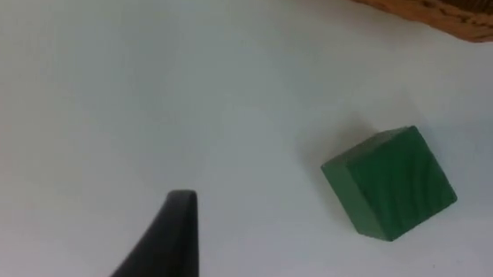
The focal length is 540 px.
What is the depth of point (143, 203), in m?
0.337
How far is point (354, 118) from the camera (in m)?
0.362
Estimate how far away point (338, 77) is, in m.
0.367
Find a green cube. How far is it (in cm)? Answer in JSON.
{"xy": [389, 184], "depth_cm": 30.3}
